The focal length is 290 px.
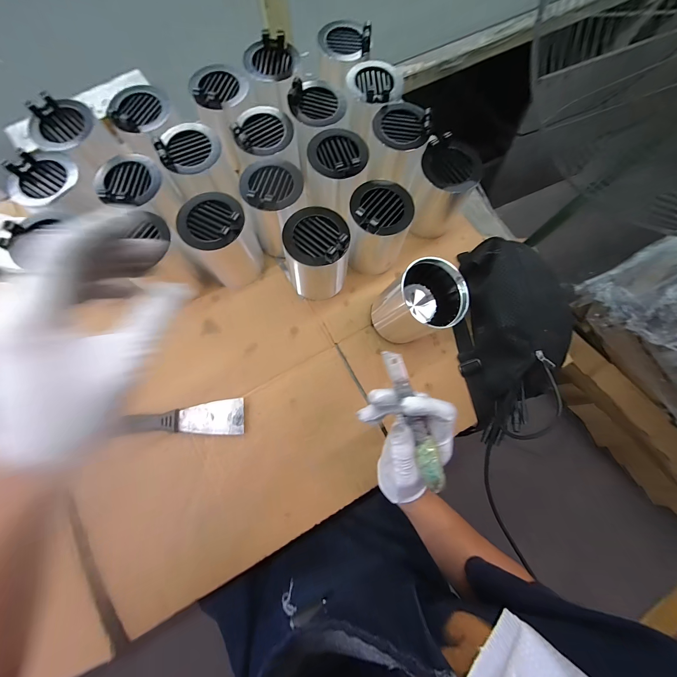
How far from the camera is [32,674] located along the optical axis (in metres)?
0.280

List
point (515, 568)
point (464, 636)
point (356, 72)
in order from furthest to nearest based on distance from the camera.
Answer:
point (356, 72)
point (515, 568)
point (464, 636)

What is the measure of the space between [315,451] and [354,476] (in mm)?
65

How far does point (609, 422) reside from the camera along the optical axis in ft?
3.838

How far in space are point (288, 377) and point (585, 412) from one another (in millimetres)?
1398

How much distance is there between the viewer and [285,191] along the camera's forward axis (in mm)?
385

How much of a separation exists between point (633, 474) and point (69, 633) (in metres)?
1.775

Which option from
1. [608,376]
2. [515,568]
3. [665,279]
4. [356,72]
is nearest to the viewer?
[515,568]

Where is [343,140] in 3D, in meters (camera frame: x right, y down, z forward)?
(0.007, -0.282, 0.410)

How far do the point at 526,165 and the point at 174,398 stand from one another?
5.338 ft

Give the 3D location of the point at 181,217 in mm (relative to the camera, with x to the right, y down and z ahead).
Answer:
(-202, -156, 370)

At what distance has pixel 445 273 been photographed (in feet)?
1.245

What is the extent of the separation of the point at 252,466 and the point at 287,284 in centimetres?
27.7

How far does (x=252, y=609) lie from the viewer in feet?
1.374

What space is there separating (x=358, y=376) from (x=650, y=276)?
120.2 centimetres

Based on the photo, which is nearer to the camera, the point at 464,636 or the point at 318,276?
the point at 464,636

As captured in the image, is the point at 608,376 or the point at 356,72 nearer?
the point at 356,72

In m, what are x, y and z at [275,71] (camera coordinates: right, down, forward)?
(-0.099, -0.417, 0.450)

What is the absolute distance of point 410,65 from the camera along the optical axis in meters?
0.663

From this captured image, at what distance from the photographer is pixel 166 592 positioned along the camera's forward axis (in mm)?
370

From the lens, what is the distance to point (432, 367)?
0.440 metres

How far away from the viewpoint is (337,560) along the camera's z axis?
433 mm
